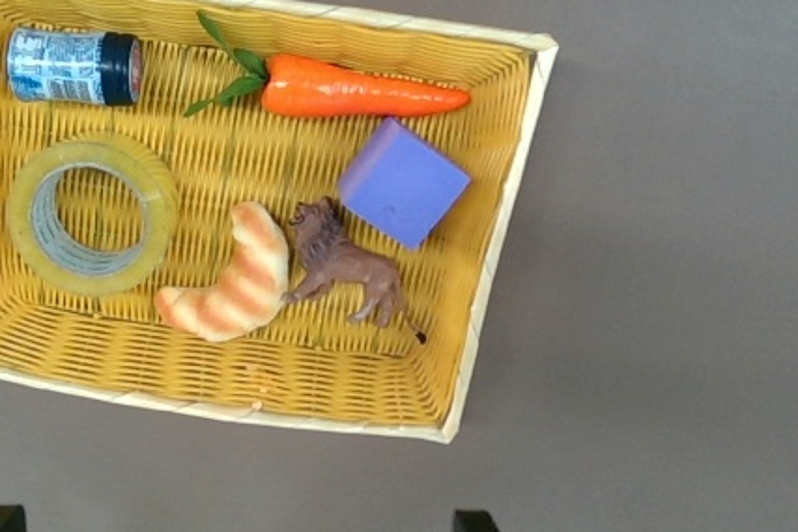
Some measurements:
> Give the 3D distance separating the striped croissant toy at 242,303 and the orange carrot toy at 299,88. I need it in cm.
~15.9 cm
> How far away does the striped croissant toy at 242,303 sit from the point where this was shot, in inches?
20.9 in from the camera.
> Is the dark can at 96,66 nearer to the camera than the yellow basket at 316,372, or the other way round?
The dark can is in front.
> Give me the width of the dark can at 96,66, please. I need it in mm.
Roughly 41 mm.
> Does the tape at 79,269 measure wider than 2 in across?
yes
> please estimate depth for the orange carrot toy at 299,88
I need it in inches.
Estimated at 18.9 in.
